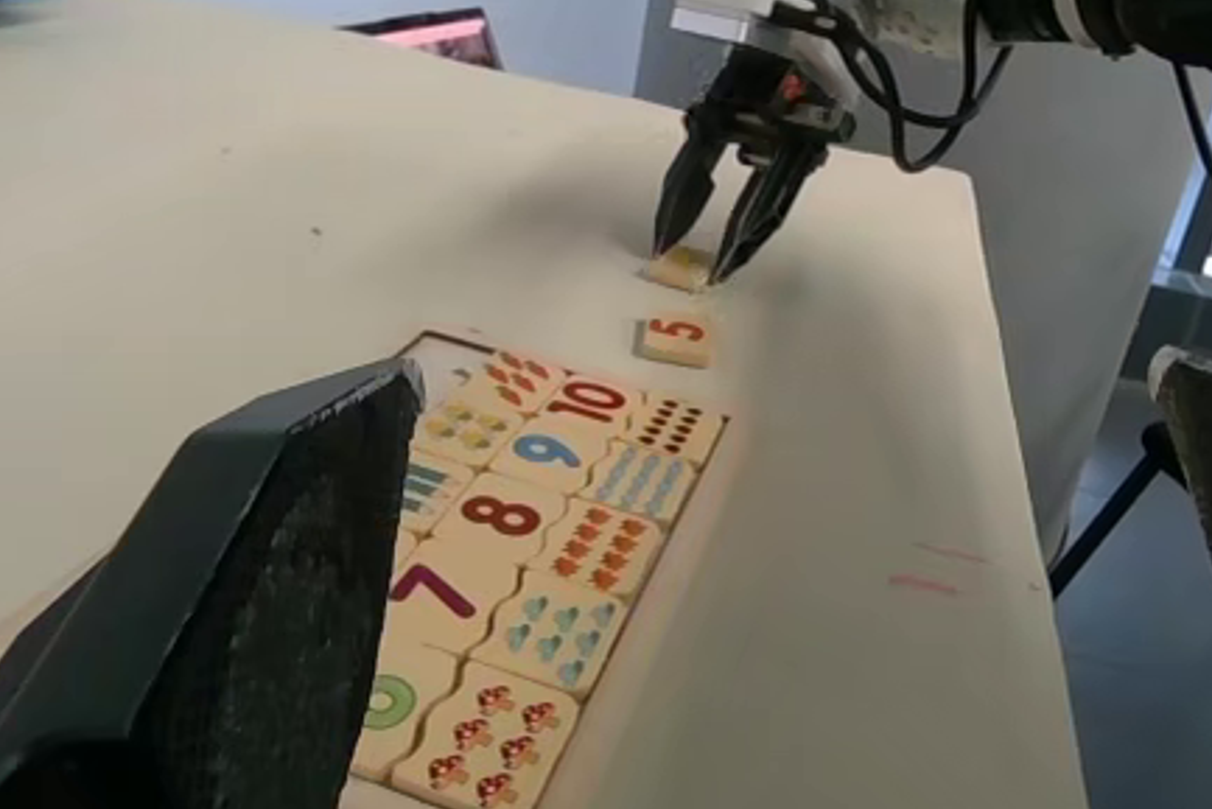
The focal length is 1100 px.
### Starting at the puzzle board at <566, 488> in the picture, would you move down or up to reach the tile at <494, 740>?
Down.

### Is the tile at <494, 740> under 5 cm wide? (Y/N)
Y.

